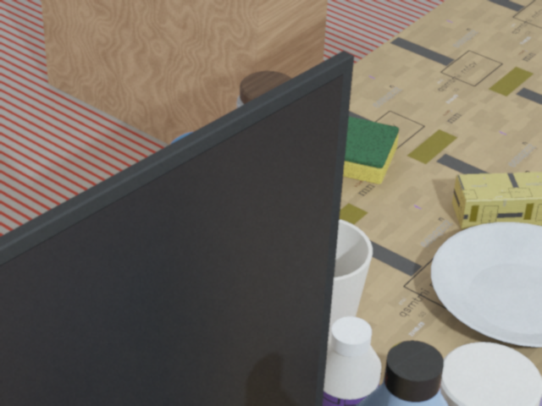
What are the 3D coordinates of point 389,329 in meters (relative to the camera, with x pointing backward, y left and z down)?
(-1.117, -0.106, 0.113)

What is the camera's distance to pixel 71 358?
0.626 meters

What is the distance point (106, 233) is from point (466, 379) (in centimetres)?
38.3

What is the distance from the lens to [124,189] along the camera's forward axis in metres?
0.597

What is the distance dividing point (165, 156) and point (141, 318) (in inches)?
3.78

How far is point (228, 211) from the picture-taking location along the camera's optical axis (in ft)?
2.198

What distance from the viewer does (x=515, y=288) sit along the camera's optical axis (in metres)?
1.161

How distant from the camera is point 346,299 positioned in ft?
3.367

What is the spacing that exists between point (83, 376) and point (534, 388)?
38.1 cm

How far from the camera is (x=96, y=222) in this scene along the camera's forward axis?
0.592m

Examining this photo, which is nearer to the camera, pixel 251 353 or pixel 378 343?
pixel 251 353

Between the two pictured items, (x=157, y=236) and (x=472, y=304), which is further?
(x=472, y=304)

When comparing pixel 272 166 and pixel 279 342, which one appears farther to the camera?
pixel 279 342

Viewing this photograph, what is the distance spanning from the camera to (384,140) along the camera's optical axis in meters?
1.304

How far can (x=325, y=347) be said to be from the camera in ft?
2.724

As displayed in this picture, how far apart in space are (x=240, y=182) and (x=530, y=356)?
1.692 feet

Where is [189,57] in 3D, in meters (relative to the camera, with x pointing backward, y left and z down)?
(-2.397, 0.157, -0.279)
